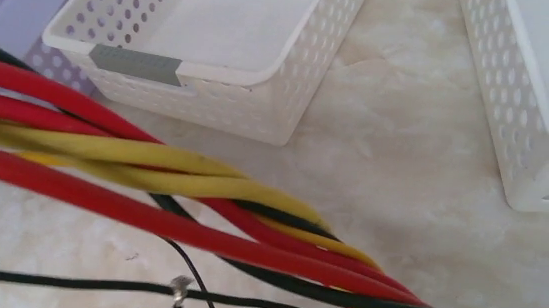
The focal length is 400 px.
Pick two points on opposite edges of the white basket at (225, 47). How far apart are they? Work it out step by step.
Real size ≈ 21.0 cm
Edges: (64, 54), (334, 54)
Size in pixels = 334 - 64 = 270 px
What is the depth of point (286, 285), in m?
0.07
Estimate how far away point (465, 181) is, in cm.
24.9
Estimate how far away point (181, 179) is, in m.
0.06
